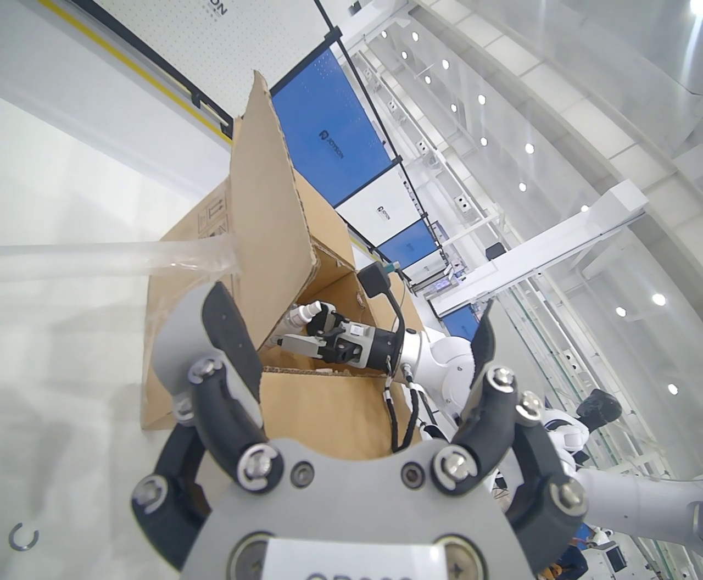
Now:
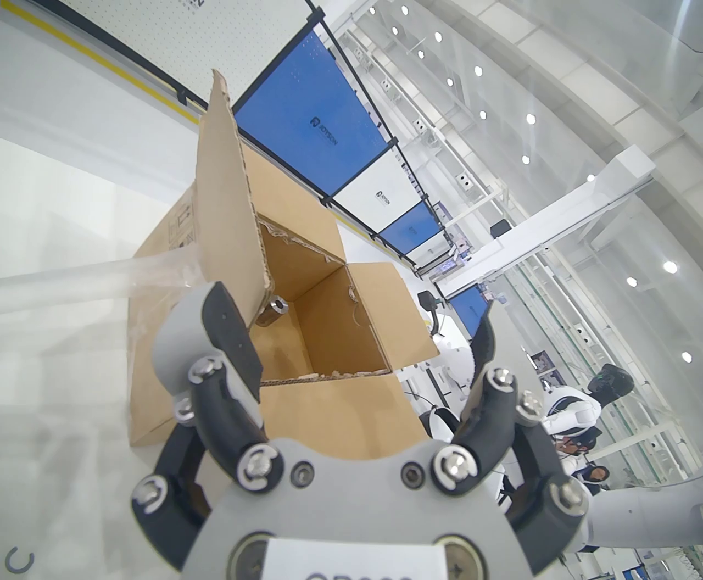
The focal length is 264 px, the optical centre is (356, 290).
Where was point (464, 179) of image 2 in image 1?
[463, 201]
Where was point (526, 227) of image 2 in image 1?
[520, 252]
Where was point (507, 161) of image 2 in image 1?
[505, 187]
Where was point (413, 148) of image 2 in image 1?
[414, 167]
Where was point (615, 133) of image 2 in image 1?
[611, 166]
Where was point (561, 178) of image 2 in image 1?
[555, 207]
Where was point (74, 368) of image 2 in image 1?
[93, 347]
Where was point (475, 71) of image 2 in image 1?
[479, 99]
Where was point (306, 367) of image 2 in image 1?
[309, 367]
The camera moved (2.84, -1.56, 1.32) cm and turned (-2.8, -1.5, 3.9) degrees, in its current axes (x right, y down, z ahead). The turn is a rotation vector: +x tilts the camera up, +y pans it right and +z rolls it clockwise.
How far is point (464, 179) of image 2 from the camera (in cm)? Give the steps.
Same point in image 1: (463, 201)
Lens distortion: small
With the camera's turn undone = (463, 201) rotated by (2.8, 1.5, -3.9) degrees = (466, 178)
Disparity in x = 466 − 464 = 2 px, too small to triangulate
Estimated depth ≈ 632.0 cm
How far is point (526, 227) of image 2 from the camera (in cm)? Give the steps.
Same point in image 1: (520, 252)
Lens distortion: small
With the camera's turn undone = (520, 252) rotated by (2.8, 1.5, -3.9) degrees = (528, 226)
Disparity in x = 528 − 526 = 2 px, too small to triangulate
Estimated depth ≈ 488.7 cm
